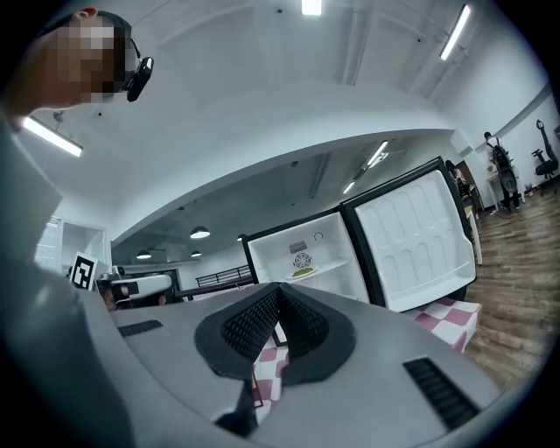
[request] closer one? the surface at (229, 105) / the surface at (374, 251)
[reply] The surface at (374, 251)
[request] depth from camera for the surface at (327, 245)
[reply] 0.65 metres
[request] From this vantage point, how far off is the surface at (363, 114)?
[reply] 1.41 metres
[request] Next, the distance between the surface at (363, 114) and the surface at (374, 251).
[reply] 2.14 metres
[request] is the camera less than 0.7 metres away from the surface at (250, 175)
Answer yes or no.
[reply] No
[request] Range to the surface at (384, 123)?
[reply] 1.35 metres
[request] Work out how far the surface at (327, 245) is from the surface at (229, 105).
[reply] 2.41 metres
